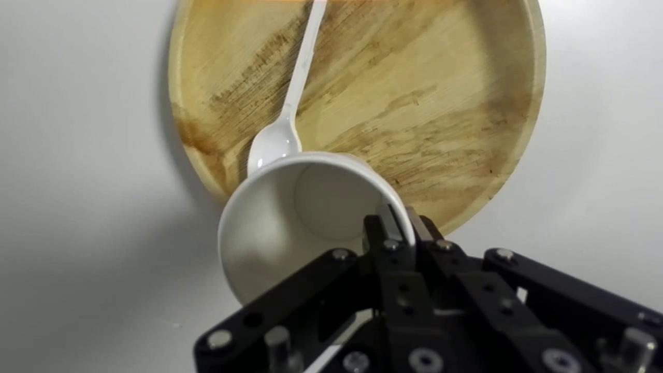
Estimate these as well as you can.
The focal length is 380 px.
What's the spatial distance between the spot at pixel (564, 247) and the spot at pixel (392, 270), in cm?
31.8 centimeters
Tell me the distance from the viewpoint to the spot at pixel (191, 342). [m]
0.375 meters
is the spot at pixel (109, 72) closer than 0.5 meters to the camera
yes
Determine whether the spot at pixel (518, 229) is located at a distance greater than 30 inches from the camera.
no
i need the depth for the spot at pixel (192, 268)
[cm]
35.3 centimeters
